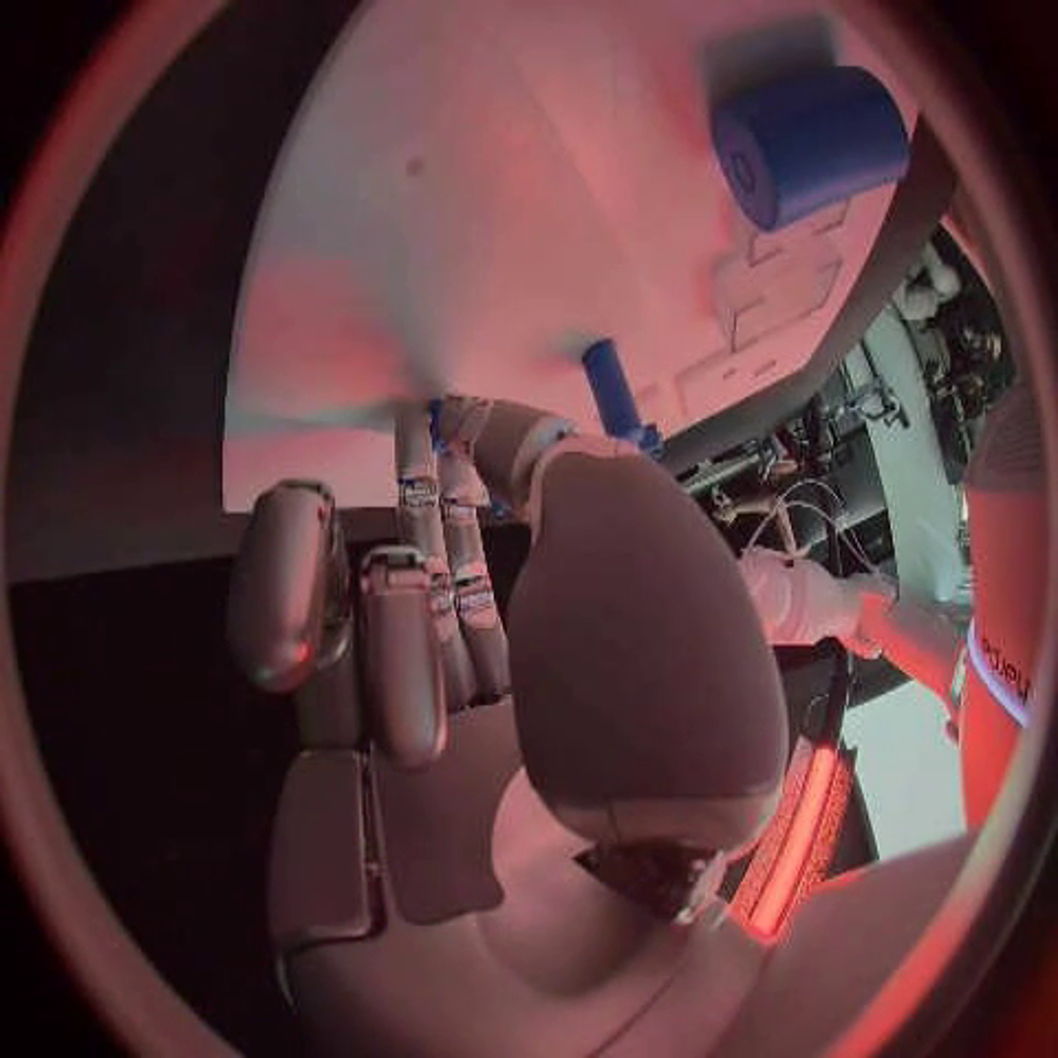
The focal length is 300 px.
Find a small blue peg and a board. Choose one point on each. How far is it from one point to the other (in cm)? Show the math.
Small blue peg: pixel (616, 393), depth ≈ 11.5 cm
Board: pixel (530, 219), depth ≈ 6.9 cm
Difference in the image plane ≈ 4.6 cm
Depth difference = 11.5 − 6.9 = 4.6 cm
Straight-line distance = √(difference in the image plane² + depth difference²) = √(4.6² + 4.6²) = 6.5 cm
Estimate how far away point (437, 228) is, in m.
0.06
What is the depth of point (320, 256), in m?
0.05
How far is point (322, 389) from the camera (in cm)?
9.2
